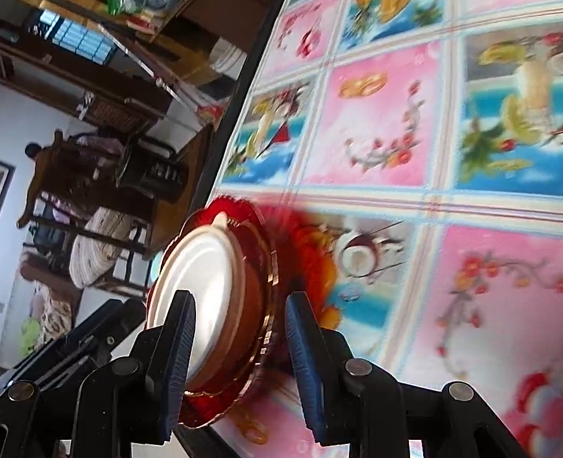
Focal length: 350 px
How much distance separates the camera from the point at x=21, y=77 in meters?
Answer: 3.23
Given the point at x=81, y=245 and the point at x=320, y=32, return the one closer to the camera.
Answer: point at x=320, y=32
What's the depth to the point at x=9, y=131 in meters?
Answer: 3.36
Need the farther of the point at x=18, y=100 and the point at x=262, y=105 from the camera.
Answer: point at x=18, y=100
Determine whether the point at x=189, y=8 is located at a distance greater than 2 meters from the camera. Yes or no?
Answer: no
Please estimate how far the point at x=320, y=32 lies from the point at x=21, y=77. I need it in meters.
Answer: 4.67
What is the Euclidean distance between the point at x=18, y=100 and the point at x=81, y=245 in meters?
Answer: 3.35
